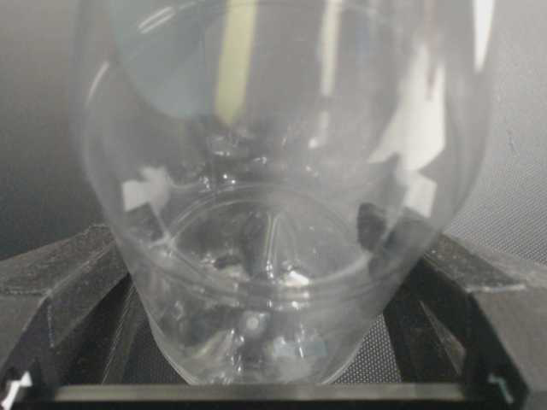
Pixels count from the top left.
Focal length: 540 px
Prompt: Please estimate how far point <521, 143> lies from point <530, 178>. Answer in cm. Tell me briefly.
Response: About 2.1 cm apart.

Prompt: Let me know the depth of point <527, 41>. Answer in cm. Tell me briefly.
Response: 30.6 cm.

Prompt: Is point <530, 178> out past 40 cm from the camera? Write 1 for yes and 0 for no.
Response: 0

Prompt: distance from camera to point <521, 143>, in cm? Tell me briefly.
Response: Point <521, 143> sits about 27.0 cm away.

